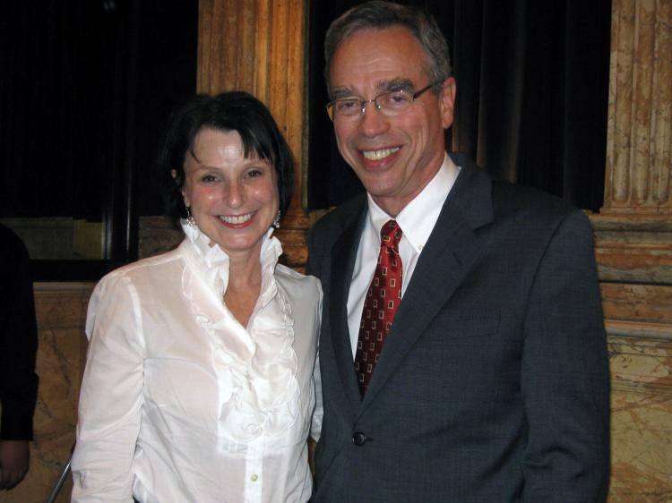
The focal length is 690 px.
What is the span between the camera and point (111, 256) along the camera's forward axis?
4.74 m

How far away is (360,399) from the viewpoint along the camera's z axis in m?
1.52

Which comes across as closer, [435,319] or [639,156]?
[435,319]

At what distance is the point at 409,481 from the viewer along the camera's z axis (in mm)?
1424

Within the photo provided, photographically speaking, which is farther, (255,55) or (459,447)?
(255,55)

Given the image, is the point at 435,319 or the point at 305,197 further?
the point at 305,197

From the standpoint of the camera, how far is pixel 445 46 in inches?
67.2

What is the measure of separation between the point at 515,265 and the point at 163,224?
3.60 meters

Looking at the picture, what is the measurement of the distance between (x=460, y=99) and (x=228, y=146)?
6.22 ft

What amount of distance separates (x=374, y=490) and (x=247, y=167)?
31.6 inches

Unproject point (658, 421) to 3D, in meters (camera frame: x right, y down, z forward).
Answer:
(1.20, 0.63, 2.59)

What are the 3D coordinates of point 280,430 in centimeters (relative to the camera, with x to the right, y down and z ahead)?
(-13, 41, 158)

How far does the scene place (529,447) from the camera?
4.46 ft

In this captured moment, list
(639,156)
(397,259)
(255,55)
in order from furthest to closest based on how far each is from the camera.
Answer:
1. (255,55)
2. (639,156)
3. (397,259)

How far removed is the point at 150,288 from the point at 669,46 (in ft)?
6.89

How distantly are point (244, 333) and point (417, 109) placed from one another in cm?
67

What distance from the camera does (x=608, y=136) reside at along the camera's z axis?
2.71 m

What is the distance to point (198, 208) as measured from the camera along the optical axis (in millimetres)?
1690

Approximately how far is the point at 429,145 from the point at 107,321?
84 centimetres

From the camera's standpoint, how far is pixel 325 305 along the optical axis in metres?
1.78

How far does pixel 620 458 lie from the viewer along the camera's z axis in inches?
105

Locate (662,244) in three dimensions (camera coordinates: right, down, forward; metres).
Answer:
(1.23, -0.03, 2.61)

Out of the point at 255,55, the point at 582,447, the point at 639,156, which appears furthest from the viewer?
the point at 255,55
